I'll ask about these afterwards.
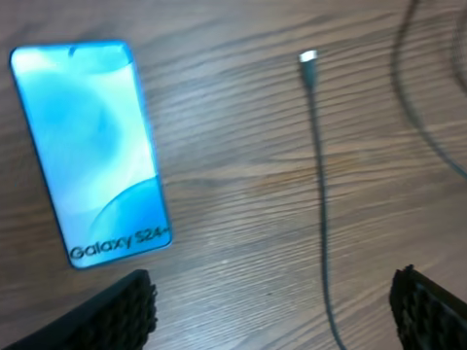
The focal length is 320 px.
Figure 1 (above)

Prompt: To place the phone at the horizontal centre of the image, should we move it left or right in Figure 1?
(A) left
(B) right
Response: B

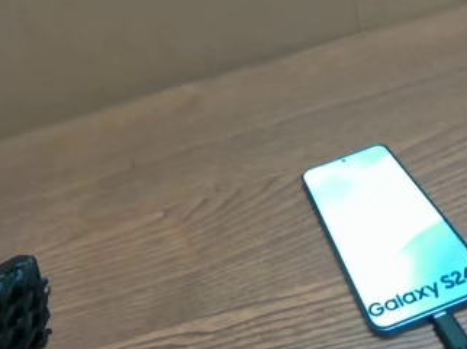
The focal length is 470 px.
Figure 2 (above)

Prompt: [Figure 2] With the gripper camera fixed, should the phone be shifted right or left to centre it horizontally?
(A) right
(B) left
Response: B

